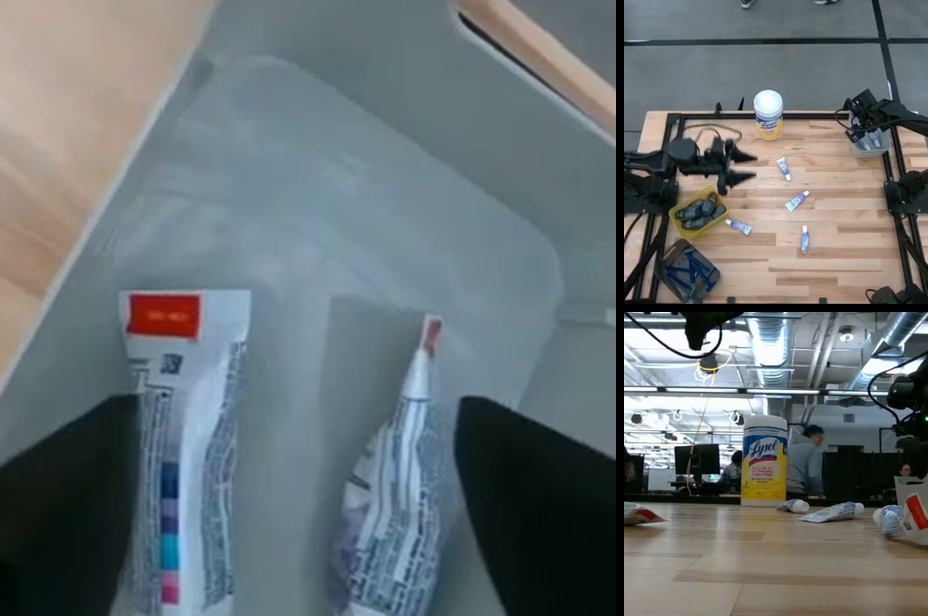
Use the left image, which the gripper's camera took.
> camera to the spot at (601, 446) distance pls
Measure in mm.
approximately 182 millimetres
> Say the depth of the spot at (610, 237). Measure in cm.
approximately 19.0 centimetres
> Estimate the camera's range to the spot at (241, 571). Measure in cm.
approximately 18.7 centimetres
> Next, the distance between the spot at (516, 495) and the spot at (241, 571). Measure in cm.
approximately 11.8 centimetres
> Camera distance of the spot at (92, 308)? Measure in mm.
approximately 171 millimetres
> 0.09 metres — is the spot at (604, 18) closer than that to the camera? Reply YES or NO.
NO
